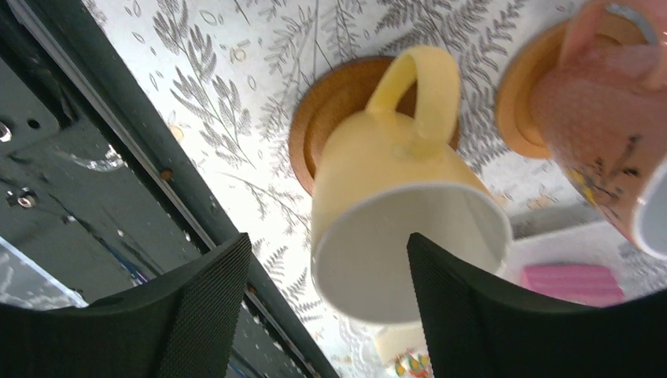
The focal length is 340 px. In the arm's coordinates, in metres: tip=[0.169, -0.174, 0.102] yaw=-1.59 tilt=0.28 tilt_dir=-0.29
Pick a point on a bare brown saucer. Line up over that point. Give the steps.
Bare brown saucer: at (337, 98)
Going straight down, the gripper lands at: (322, 150)
Error right in the picture ≈ 0.009 m
Error up in the picture ≈ 0.033 m
Picture right, in the arm's axes = (cos(yaw), sin(yaw)) = (cos(-1.59), sin(-1.59)) = (-0.019, -1.000)
Picture up, in the arm's axes = (-sin(yaw), cos(yaw)) = (1.000, -0.019)
Move = error right · picture right + error up · picture up = 0.009 · (-0.019, -1.000) + 0.033 · (1.000, -0.019) = (0.033, -0.010) m
Goal = tip + move = (0.169, -0.174) + (0.033, -0.010) = (0.202, -0.184) m
Length of the move = √(0.033² + (-0.010)²) = 0.034 m
Lined up already (within 0.02 m)? 0.034 ≥ 0.02, so no
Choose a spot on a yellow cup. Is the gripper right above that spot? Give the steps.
Yellow cup: at (396, 188)
Going straight down, the gripper lands at: (322, 150)
Error right in the picture ≈ 0.022 m
Error up in the picture ≈ 0.036 m, ignoring height (the point only appears below the landing spot because of the viewpoint)
Picture right, in the arm's axes = (cos(yaw), sin(yaw)) = (cos(-1.59), sin(-1.59)) = (-0.019, -1.000)
Picture up, in the arm's axes = (-sin(yaw), cos(yaw)) = (1.000, -0.019)
Move = error right · picture right + error up · picture up = 0.022 · (-0.019, -1.000) + 0.036 · (1.000, -0.019) = (0.036, -0.023) m
Goal = tip + move = (0.169, -0.174) + (0.036, -0.023) = (0.205, -0.197) m
Length of the move = √(0.036² + (-0.023)²) = 0.043 m
Lined up (within 0.02 m)? 0.043 ≥ 0.02, so no
